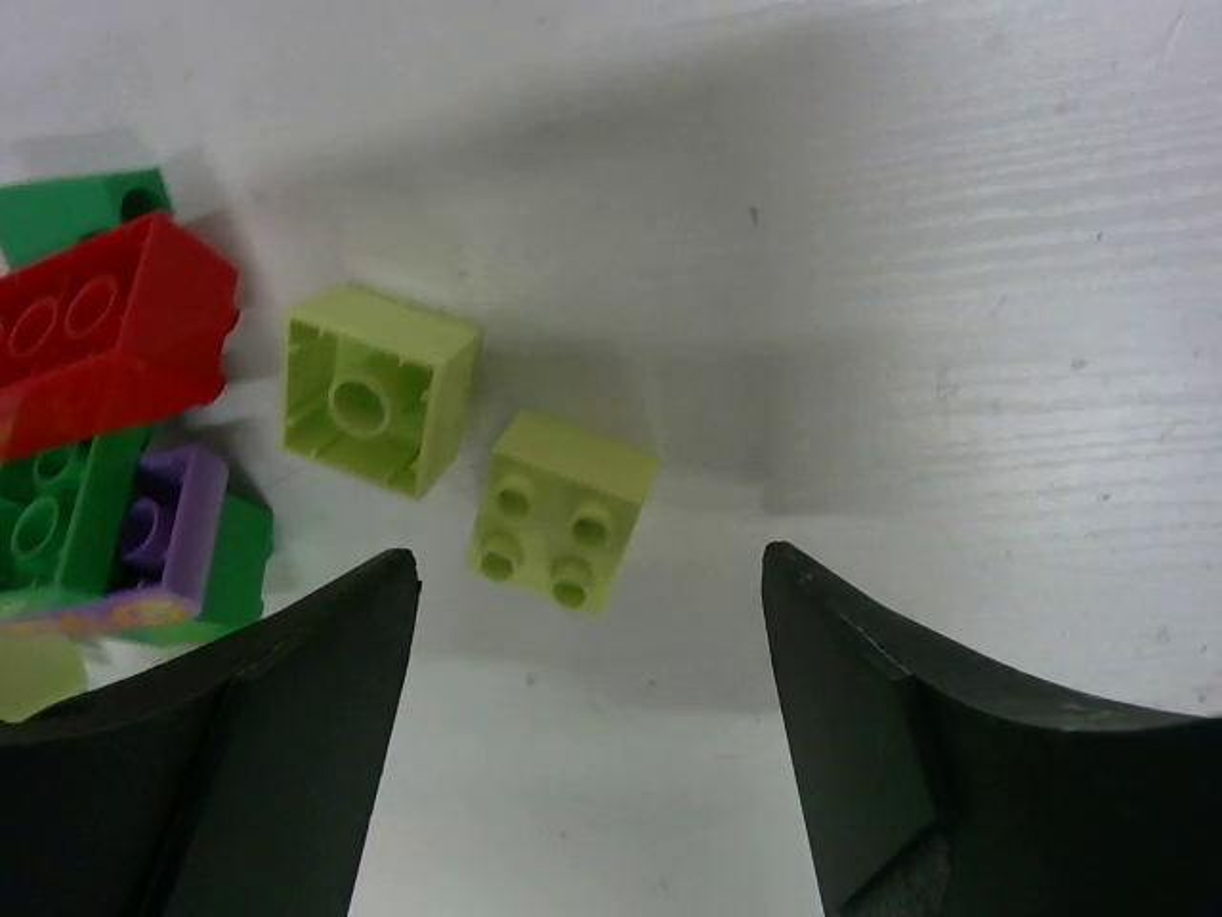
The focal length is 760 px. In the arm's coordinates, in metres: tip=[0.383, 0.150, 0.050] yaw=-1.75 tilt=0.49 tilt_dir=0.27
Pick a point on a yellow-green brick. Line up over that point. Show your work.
Yellow-green brick: at (379, 373)
Spot straight below the gripper: (591, 555)
Offset right in the picture: about -0.040 m
Offset up in the picture: about 0.036 m
Picture right, in the arm's axes = (cos(yaw), sin(yaw)) = (cos(-1.75), sin(-1.75)) = (-0.178, -0.984)
Picture up, in the arm's axes = (-sin(yaw), cos(yaw)) = (0.984, -0.178)
Move = offset right * picture right + offset up * picture up = -0.040 * (-0.178, -0.984) + 0.036 * (0.984, -0.178) = (0.043, 0.033) m
Goal = tip + move = (0.383, 0.150) + (0.043, 0.033) = (0.426, 0.183) m
Length of the move = sqrt(0.043^2 + 0.033^2) = 0.054 m
Lined up before moving (within 0.02 m)? 0.054 >= 0.02, so no
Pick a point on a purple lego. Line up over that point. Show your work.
Purple lego: at (167, 539)
Spot straight below the gripper: (591, 555)
Offset right in the picture: about -0.084 m
Offset up in the picture: about 0.004 m
Picture right, in the arm's axes = (cos(yaw), sin(yaw)) = (cos(-1.75), sin(-1.75)) = (-0.178, -0.984)
Picture up, in the arm's axes = (-sin(yaw), cos(yaw)) = (0.984, -0.178)
Move = offset right * picture right + offset up * picture up = -0.084 * (-0.178, -0.984) + 0.004 * (0.984, -0.178) = (0.019, 0.082) m
Goal = tip + move = (0.383, 0.150) + (0.019, 0.082) = (0.402, 0.232) m
Length of the move = sqrt(0.019^2 + 0.082^2) = 0.084 m
Lined up before moving (within 0.02 m)? 0.084 >= 0.02, so no
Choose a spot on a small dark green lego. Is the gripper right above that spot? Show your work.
Small dark green lego: at (48, 214)
Spot straight below the gripper: (591, 555)
Offset right in the picture: about -0.108 m
Offset up in the picture: about 0.065 m
Picture right, in the arm's axes = (cos(yaw), sin(yaw)) = (cos(-1.75), sin(-1.75)) = (-0.178, -0.984)
Picture up, in the arm's axes = (-sin(yaw), cos(yaw)) = (0.984, -0.178)
Move = offset right * picture right + offset up * picture up = -0.108 * (-0.178, -0.984) + 0.065 * (0.984, -0.178) = (0.083, 0.095) m
Goal = tip + move = (0.383, 0.150) + (0.083, 0.095) = (0.466, 0.245) m
Length of the move = sqrt(0.083^2 + 0.095^2) = 0.126 m
Lined up (within 0.02 m)? 0.126 >= 0.02, so no
